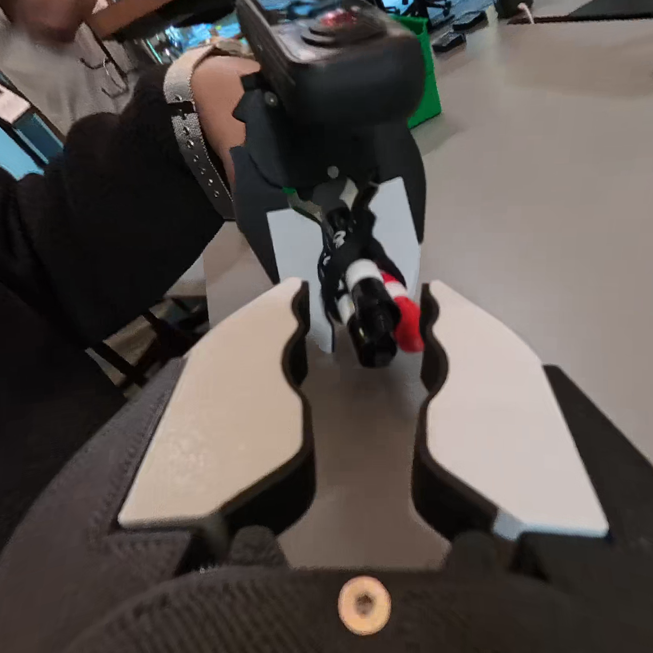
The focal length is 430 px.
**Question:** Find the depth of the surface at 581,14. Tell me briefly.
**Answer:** In camera coordinates, the surface at 581,14 has a depth of 53.5 cm.

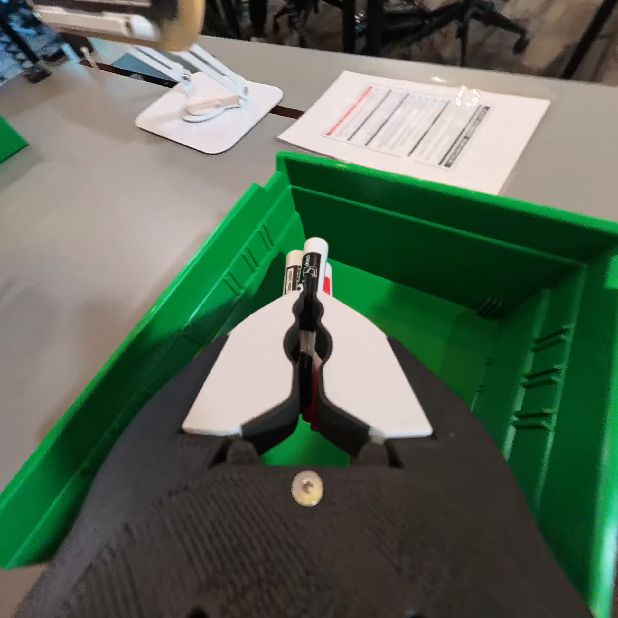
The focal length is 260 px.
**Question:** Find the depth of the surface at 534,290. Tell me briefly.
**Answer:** In camera coordinates, the surface at 534,290 has a depth of 17.4 cm.

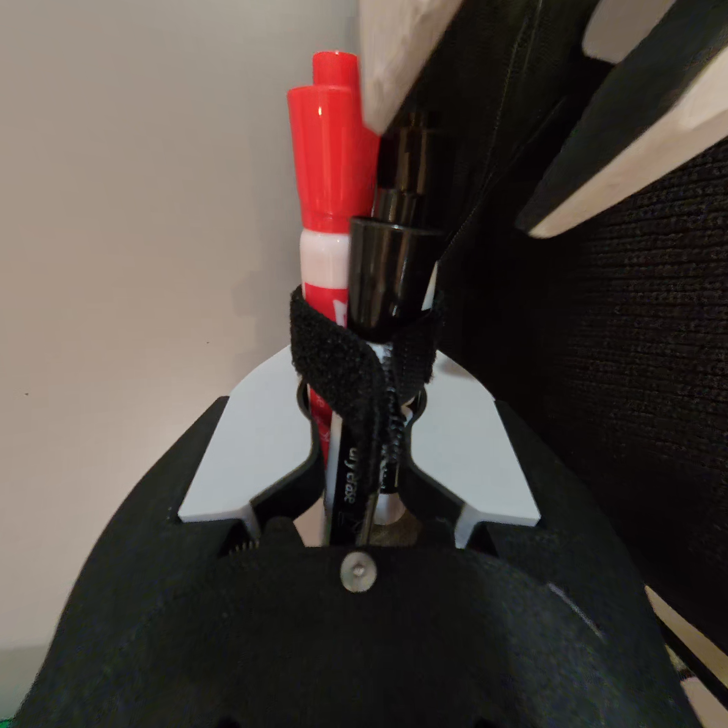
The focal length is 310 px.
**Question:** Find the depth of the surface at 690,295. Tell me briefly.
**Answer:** In camera coordinates, the surface at 690,295 has a depth of 12.5 cm.

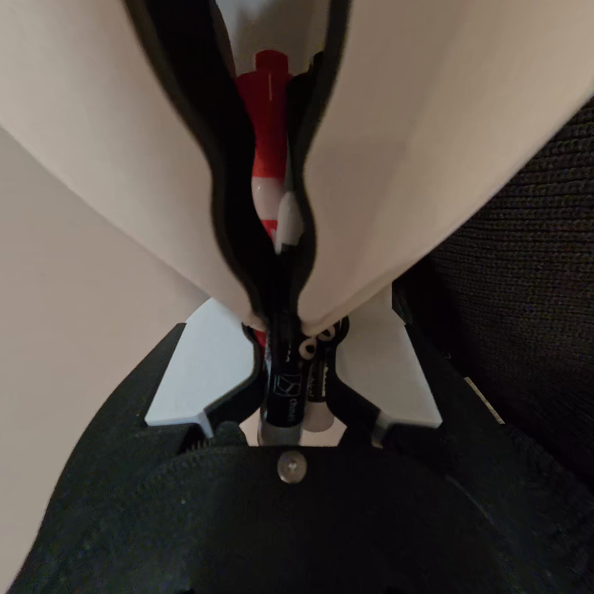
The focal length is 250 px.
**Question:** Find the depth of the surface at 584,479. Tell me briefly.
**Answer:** In camera coordinates, the surface at 584,479 has a depth of 17.4 cm.

